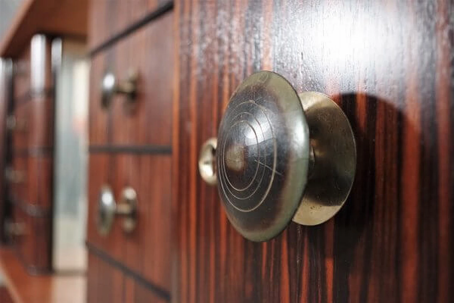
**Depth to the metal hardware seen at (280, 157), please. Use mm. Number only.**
204

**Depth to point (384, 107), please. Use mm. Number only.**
207

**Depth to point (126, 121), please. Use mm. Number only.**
306

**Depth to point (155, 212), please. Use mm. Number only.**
285

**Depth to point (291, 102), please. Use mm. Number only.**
205

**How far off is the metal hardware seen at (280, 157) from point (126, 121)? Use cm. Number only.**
11.5

